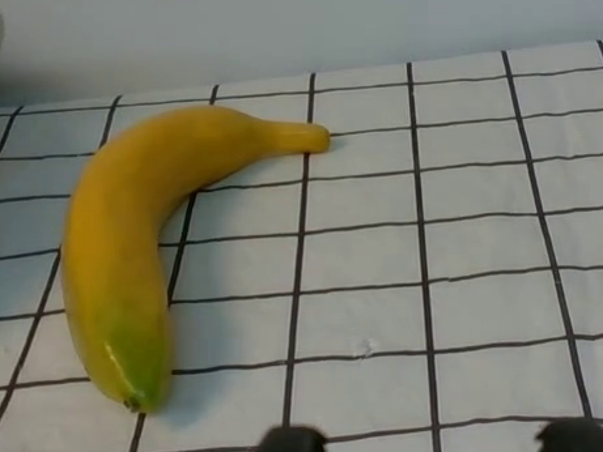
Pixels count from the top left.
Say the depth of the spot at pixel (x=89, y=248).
16.4in

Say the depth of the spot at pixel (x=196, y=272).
17.8in

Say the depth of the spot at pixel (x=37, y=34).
23.1in

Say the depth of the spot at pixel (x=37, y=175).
21.0in

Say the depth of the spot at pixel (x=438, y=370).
15.2in

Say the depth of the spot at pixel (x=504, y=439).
14.0in

